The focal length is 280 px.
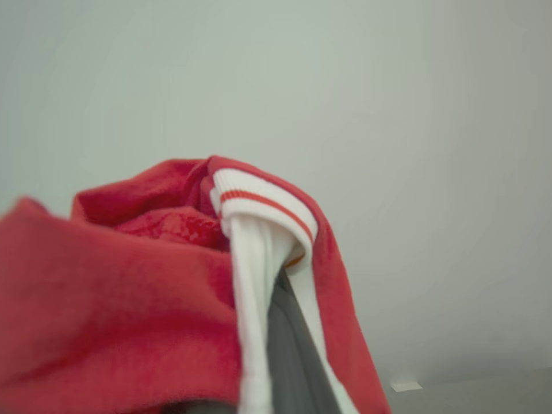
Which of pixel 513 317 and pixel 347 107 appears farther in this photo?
pixel 513 317

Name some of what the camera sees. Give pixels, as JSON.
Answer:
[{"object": "garment", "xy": [122, 287]}]

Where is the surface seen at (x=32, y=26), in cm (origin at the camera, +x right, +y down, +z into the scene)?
(-42.8, -32.1, 47.3)

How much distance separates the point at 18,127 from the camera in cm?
48.8

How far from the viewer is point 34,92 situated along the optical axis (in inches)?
19.16

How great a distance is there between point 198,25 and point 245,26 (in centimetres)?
8.7

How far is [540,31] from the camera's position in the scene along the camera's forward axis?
63.7 cm

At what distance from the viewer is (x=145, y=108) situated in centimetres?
52.4

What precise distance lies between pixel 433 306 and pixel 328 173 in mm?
415

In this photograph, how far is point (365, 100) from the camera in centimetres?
59.2

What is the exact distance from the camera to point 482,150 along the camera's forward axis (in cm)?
64.7

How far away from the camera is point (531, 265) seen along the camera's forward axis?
0.709 meters

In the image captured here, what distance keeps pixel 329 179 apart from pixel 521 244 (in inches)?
20.55

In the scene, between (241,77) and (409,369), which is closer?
(241,77)

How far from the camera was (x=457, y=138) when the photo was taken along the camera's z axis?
63.4 centimetres

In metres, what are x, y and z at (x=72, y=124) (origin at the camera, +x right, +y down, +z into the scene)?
(-0.375, -0.153, 0.504)

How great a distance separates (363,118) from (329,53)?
0.140 metres

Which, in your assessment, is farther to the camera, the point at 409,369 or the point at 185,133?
the point at 409,369
